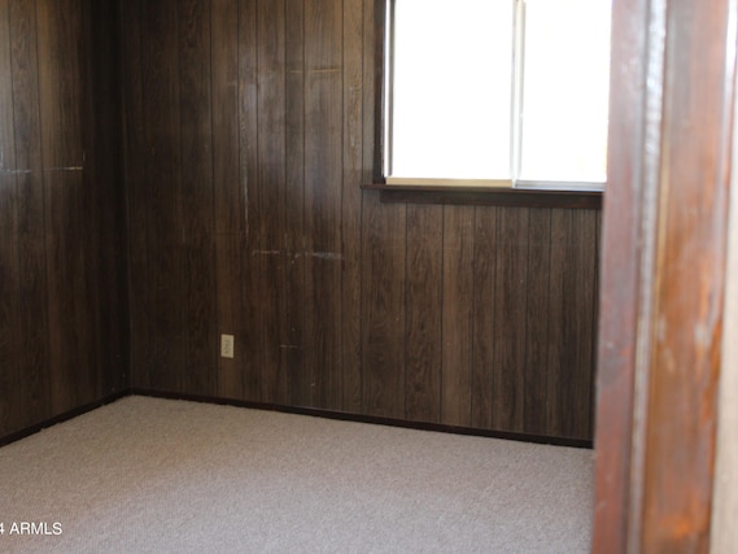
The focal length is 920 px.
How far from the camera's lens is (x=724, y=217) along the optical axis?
1.68 feet

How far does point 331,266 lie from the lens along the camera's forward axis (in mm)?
4163

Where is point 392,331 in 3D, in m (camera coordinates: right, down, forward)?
(0.10, 0.24, 4.11)

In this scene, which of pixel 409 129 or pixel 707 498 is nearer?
pixel 707 498

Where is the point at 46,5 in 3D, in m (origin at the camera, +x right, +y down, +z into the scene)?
(-1.37, -1.15, 3.92)

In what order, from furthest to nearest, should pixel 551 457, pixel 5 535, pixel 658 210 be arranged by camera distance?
pixel 551 457, pixel 5 535, pixel 658 210

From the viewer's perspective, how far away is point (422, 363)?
4.08 meters

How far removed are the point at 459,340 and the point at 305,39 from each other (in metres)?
1.49

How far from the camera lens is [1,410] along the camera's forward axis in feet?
12.4

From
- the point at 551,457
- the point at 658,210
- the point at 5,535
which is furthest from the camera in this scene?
the point at 551,457

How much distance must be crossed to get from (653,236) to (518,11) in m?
3.37

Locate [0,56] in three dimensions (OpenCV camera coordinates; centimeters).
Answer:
(-147, -88, 368)

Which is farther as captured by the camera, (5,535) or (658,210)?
(5,535)

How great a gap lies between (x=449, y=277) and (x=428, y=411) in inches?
24.3

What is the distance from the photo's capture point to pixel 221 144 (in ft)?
14.1

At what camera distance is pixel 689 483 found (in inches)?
21.0

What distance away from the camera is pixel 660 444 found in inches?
21.1

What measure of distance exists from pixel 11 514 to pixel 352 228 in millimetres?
1822

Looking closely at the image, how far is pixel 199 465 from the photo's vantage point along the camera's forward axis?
3619 mm

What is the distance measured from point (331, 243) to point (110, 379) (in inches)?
51.6

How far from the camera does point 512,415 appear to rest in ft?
13.0

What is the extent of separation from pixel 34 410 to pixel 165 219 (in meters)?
1.08
